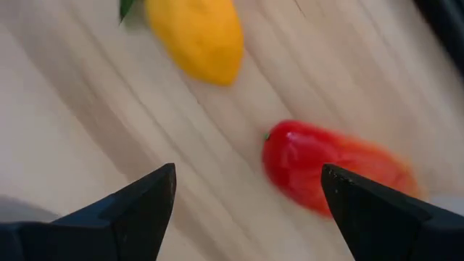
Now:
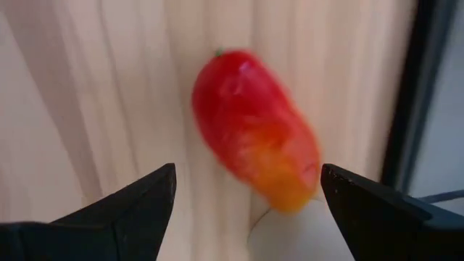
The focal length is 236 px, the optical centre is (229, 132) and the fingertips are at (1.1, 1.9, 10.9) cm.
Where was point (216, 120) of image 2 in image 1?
[292, 185]
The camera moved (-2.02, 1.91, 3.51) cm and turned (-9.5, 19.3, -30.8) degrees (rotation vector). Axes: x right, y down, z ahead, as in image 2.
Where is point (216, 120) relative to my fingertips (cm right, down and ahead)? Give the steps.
In image 1: (292, 185)
Lens distortion: small
Without the rotation = (292, 185) rotated by (9.5, -19.3, 30.8) degrees = (190, 149)
Disparity in y = 149 - 120 = 29 px
Pixels from centre = 149 - 132 = 17 px
Depth = (focal length × move down - pixels from centre × move ahead) / disparity = (236 × 1.91 - 17 × 3.51) / 29 = (450.76 - 59.67) / 29 = 391.09 / 29 = 13.5 cm
Right of the camera = (x - centre x) × depth / focal length = (216 - 229) × 13.5 / 236 = -0.7 cm
Down from the camera = (y - centre y) × depth / focal length = (120 - 132) × 13.5 / 236 = -0.7 cm
Offset = (right, down, depth) - fingertips = (-0.7, -0.7, 13.5) - (1.1, 1.9, 10.9) = (-1.8, -2.6, 2.6) cm
Would the fingertips close on that exact spot? no
